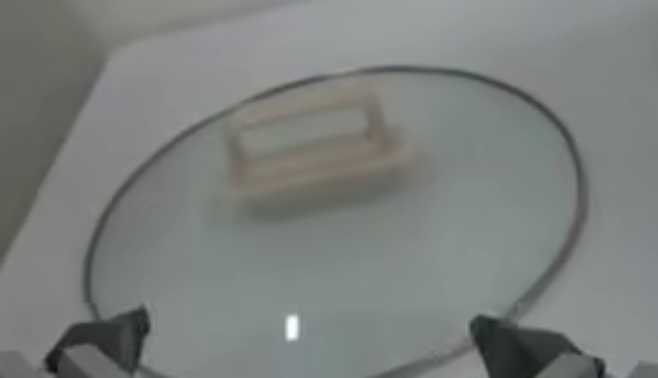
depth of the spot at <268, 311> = 15.8 in
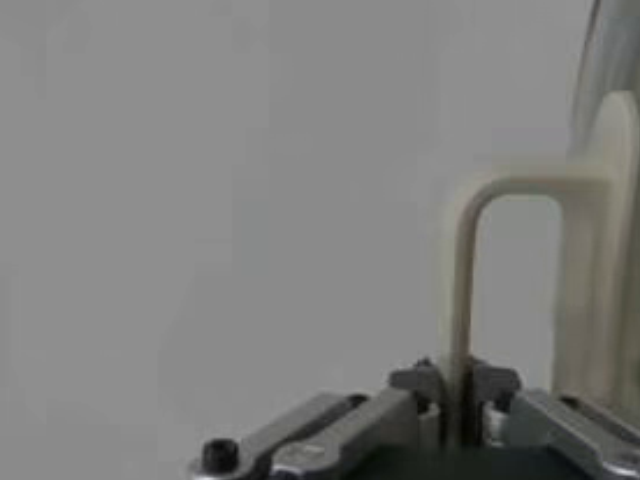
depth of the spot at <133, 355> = 21.7 in
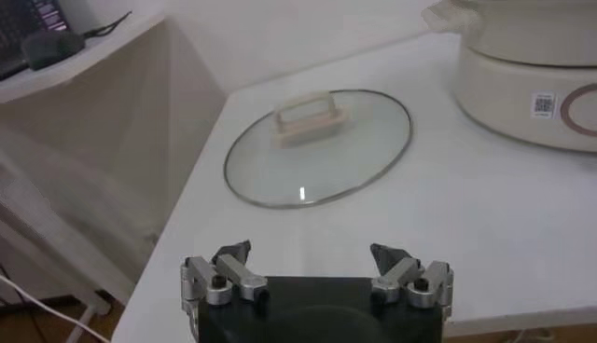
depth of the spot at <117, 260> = 46.7 in
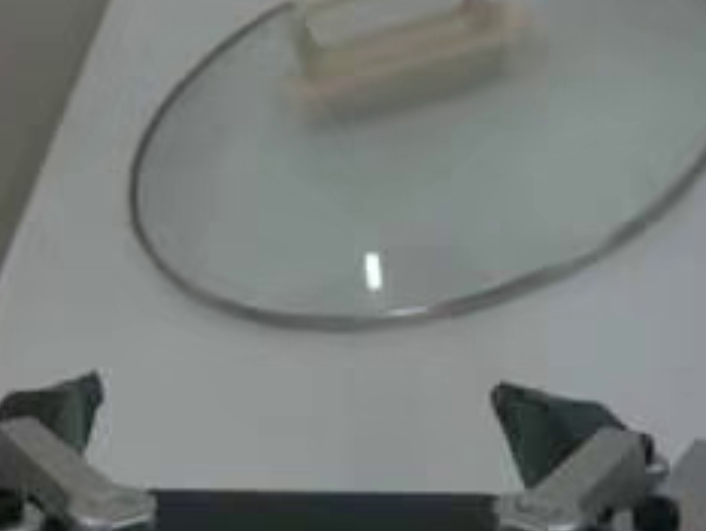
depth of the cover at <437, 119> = 17.3 in
